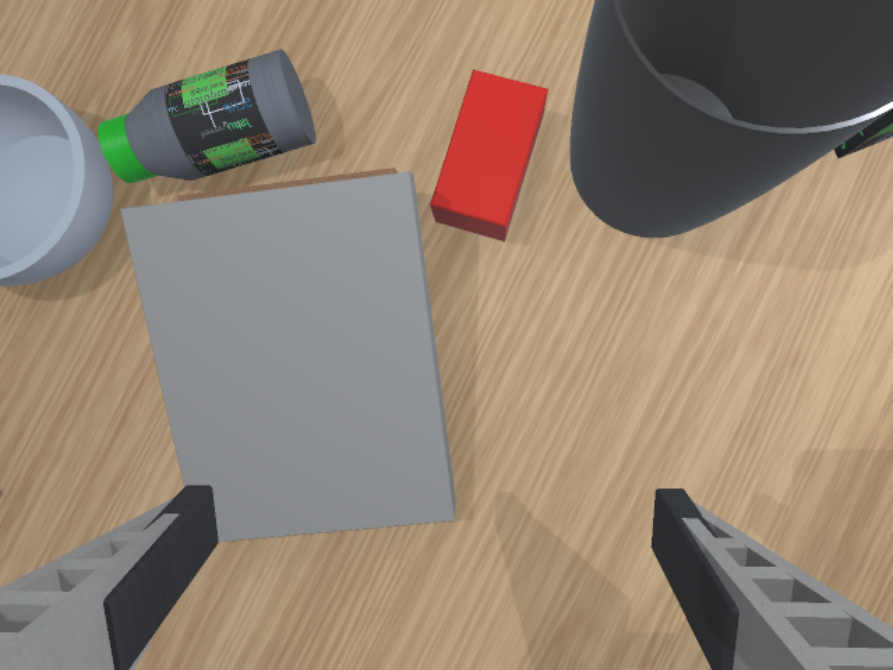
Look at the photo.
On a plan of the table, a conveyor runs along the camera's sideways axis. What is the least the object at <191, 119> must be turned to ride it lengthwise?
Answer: Approx. 16 deg
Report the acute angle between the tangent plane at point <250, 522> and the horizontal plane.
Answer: Approx. 17 deg
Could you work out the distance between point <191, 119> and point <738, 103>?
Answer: Approx. 24.8 centimeters
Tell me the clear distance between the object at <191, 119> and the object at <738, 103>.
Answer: Approx. 12.0 centimeters
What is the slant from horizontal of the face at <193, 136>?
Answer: Approx. 36 deg
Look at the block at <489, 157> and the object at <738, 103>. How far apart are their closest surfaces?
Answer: Approx. 1.4 centimeters
